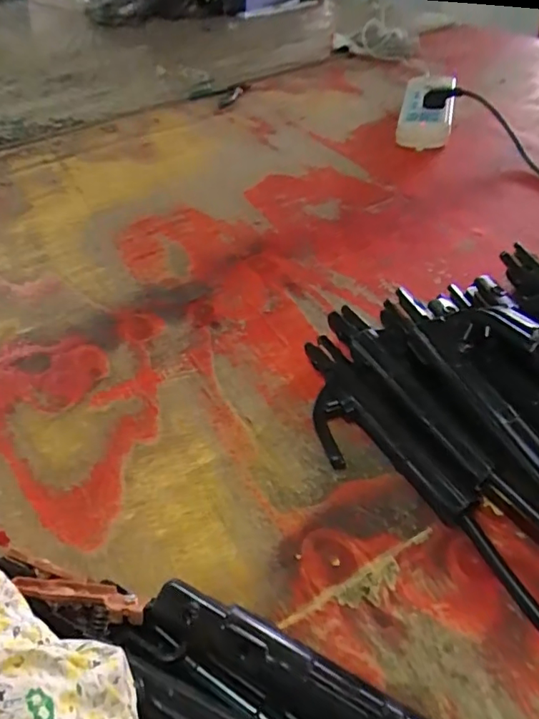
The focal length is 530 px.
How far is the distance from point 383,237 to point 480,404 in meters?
0.286

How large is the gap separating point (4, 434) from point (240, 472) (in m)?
0.216

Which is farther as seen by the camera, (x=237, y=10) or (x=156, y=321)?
(x=237, y=10)

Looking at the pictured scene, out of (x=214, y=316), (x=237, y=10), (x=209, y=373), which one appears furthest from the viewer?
(x=237, y=10)

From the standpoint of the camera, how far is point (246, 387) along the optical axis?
47.7 cm

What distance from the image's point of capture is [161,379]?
49.2cm

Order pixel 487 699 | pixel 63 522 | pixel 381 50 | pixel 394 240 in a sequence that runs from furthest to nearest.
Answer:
pixel 381 50 → pixel 394 240 → pixel 63 522 → pixel 487 699

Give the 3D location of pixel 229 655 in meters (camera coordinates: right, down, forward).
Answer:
(-0.021, 0.160, 0.286)

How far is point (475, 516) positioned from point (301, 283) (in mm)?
301

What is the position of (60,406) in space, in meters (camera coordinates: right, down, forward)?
(-0.190, 0.043, 0.481)

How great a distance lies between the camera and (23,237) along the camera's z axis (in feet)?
2.248

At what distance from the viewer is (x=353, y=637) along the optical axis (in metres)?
0.330

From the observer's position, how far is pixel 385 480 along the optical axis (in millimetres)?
401

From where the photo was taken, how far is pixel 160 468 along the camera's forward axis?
425mm

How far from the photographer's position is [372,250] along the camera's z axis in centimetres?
59.4

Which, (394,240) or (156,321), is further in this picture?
(394,240)

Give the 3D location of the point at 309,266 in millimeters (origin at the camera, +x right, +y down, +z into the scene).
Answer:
(45, -105, 598)

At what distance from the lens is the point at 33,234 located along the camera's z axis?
67.7cm

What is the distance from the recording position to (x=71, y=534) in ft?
1.288

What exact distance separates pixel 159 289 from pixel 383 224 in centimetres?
27.4

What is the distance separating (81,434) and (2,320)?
0.199 meters

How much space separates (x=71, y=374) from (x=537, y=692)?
0.440 meters

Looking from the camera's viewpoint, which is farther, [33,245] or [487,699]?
[33,245]
